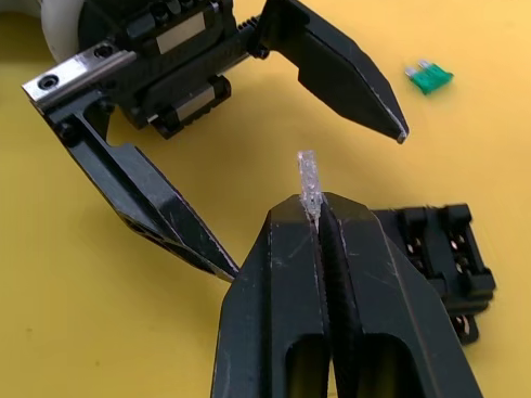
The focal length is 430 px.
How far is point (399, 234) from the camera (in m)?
0.15
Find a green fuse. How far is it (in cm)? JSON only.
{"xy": [430, 77], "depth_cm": 20.5}
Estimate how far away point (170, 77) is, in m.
0.16
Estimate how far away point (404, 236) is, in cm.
14.6
